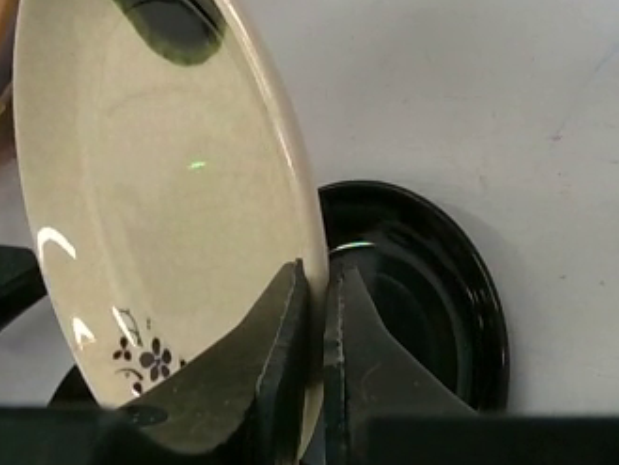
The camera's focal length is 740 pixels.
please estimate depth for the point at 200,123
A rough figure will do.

Approximately 7 inches

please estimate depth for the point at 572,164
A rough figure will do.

Approximately 10 inches

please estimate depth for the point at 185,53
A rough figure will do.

Approximately 7 inches

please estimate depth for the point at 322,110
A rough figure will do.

Approximately 14 inches

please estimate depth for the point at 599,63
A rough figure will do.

Approximately 10 inches

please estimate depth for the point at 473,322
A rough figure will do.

Approximately 10 inches

